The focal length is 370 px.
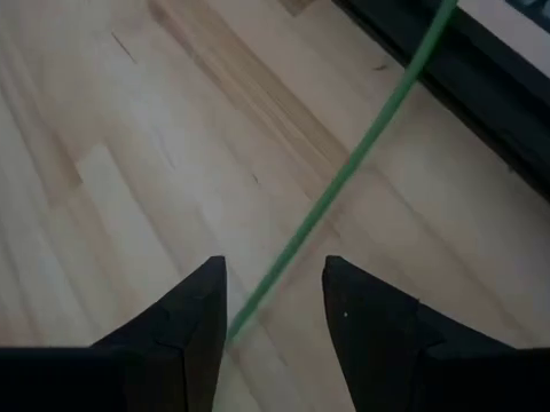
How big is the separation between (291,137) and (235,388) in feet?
0.351

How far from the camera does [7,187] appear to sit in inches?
8.46

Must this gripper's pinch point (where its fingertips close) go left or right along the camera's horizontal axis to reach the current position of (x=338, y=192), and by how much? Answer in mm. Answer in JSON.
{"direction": "right", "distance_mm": 24}

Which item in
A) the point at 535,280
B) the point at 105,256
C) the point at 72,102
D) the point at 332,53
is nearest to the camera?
the point at 535,280

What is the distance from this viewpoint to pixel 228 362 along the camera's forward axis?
0.153m

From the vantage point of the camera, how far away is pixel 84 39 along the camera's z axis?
21.5 cm

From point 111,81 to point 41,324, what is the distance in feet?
0.454

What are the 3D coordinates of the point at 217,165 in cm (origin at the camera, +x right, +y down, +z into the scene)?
(-2.7, -1.9, 17.0)

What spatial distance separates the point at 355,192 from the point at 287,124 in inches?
1.68

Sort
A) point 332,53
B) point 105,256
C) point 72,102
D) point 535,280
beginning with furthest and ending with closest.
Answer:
point 72,102, point 105,256, point 332,53, point 535,280

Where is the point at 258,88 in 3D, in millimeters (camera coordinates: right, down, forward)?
(-8, -54, 170)

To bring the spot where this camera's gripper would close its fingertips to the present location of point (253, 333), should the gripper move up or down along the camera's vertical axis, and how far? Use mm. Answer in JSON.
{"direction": "down", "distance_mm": 33}

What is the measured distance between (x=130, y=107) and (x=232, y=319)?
124 millimetres

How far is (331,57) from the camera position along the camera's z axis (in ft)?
0.528

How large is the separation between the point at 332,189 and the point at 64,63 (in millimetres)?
185

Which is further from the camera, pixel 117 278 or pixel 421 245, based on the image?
pixel 117 278

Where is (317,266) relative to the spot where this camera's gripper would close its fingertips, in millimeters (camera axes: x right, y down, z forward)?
(16, 5, 38)

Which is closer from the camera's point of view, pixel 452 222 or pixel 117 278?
pixel 452 222

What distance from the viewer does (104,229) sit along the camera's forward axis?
0.607 ft

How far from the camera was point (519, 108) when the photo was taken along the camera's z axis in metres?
0.123

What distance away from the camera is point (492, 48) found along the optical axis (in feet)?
0.415

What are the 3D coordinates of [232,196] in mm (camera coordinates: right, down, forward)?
(-20, -4, 165)

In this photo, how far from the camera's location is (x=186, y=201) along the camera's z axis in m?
0.172

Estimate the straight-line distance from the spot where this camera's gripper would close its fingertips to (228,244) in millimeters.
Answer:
56

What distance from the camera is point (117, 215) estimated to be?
7.24 inches

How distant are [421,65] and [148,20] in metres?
0.147

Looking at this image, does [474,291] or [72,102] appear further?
[72,102]
